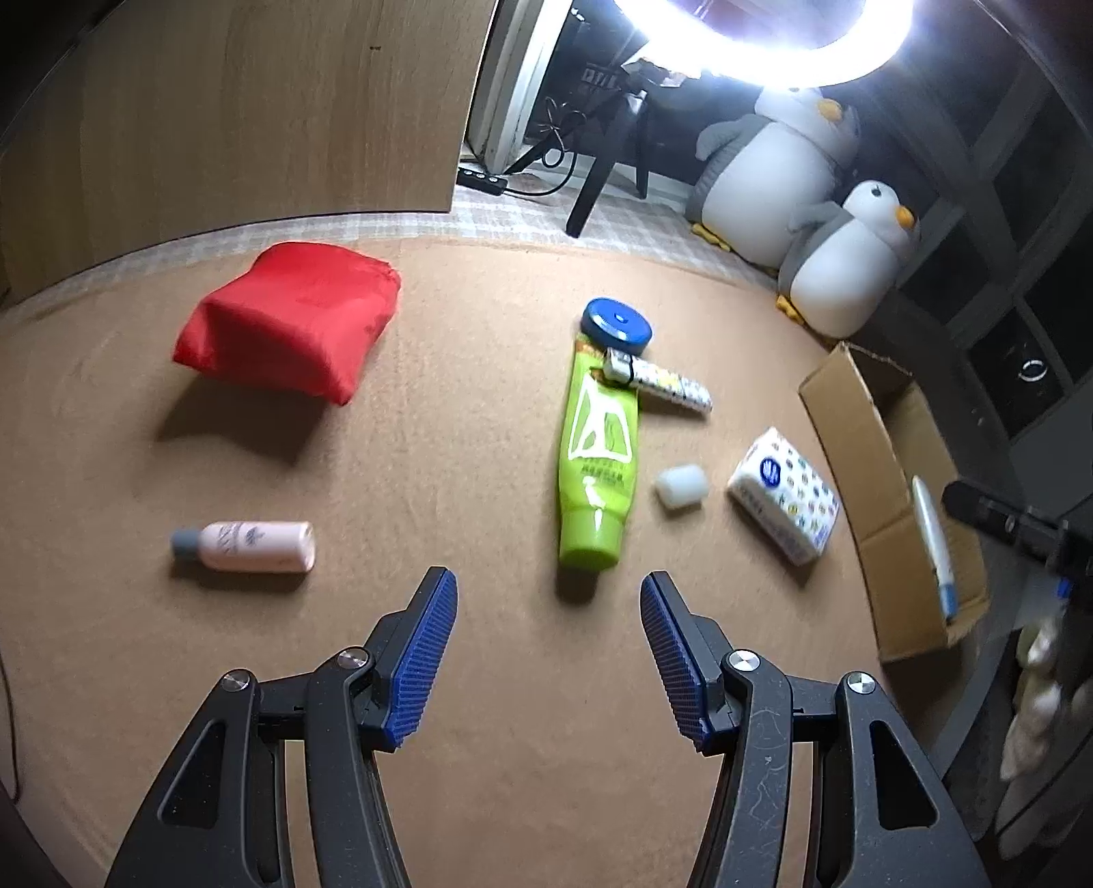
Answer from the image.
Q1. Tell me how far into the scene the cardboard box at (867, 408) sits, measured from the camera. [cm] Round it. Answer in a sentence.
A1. The cardboard box at (867, 408) has a depth from the camera of 25 centimeters.

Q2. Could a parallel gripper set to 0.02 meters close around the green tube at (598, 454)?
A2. no

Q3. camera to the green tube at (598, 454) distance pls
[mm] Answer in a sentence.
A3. From the viewpoint of this photo, the green tube at (598, 454) is 215 millimeters away.

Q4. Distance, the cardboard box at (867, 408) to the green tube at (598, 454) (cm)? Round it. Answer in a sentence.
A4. The straight-line distance between the cardboard box at (867, 408) and the green tube at (598, 454) is 23 centimeters.

